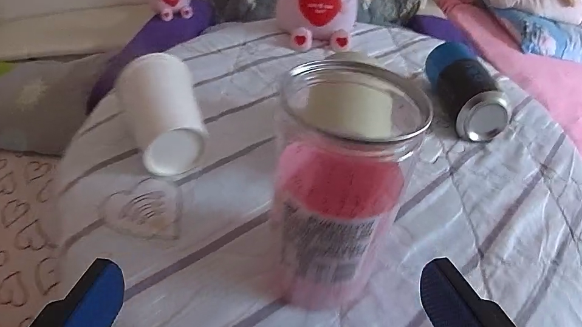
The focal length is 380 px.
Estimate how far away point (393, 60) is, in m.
0.47
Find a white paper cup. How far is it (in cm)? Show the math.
Pixel: (157, 97)
Opposite edges: (130, 125), (197, 103)
Apparent span = sqrt((197 - 130)^2 + (125 - 103)^2) = 71 px
Actual span ≈ 5.8 cm
Depth = focal length * actual span / apparent span = 380 * 5.8 / 71 = 31.0 cm
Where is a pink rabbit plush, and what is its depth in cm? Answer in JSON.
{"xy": [316, 7], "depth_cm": 46.7}
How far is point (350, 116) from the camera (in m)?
0.16
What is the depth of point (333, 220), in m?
0.16
